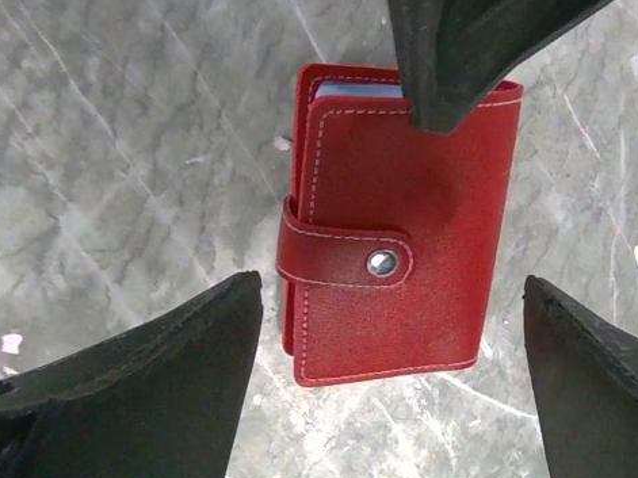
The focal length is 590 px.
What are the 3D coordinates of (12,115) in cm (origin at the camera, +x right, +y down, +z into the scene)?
(-9.4, -3.9, 19.8)

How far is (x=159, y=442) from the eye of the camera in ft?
0.317

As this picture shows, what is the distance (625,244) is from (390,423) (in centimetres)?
12.5

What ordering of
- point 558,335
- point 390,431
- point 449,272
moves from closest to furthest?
point 558,335
point 449,272
point 390,431

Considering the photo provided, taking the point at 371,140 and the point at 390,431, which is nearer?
the point at 371,140

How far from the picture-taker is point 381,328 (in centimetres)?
19.6

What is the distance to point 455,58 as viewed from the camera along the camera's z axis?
0.440ft

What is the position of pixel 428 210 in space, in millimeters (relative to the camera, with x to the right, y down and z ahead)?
(34, -9, 178)

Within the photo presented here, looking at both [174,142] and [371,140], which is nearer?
[371,140]

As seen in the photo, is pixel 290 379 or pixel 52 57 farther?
pixel 290 379

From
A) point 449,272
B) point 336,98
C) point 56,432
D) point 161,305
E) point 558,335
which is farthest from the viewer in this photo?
point 161,305

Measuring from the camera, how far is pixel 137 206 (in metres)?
0.209

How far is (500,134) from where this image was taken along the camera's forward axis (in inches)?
6.89

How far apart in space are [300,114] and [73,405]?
114mm

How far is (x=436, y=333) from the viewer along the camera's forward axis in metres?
0.201

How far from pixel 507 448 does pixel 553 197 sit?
0.371 ft

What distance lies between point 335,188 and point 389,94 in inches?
1.23

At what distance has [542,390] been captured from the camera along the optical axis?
0.394 feet

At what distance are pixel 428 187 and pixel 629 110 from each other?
0.111m

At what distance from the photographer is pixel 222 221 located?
8.38 inches

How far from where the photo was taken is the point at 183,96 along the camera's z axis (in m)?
0.202

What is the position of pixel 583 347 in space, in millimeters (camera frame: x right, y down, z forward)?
(43, 18, 91)

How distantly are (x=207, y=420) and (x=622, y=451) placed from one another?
0.248 ft
